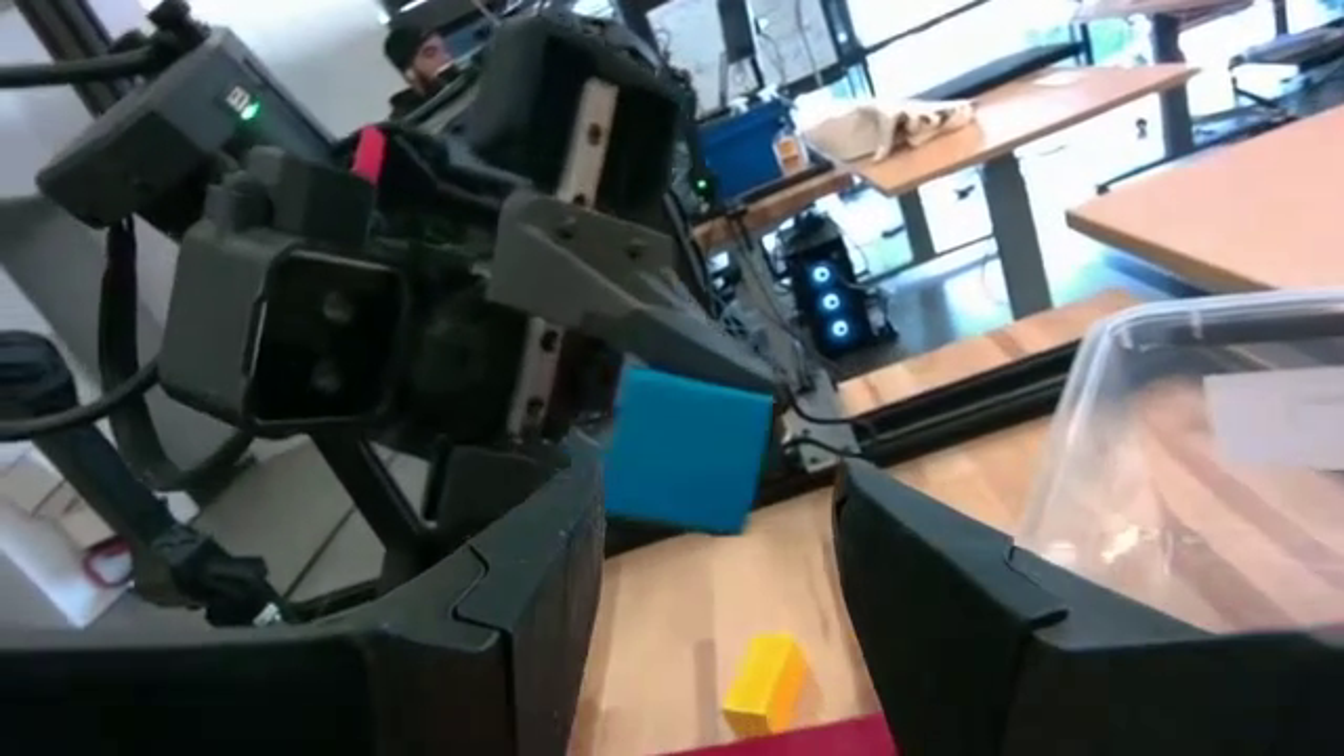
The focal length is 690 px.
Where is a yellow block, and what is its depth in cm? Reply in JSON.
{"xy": [771, 673], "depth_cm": 43.2}
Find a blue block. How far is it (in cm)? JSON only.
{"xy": [694, 427], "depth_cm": 14.1}
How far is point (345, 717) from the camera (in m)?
0.04
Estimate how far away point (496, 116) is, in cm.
18.6
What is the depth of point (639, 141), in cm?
20.2
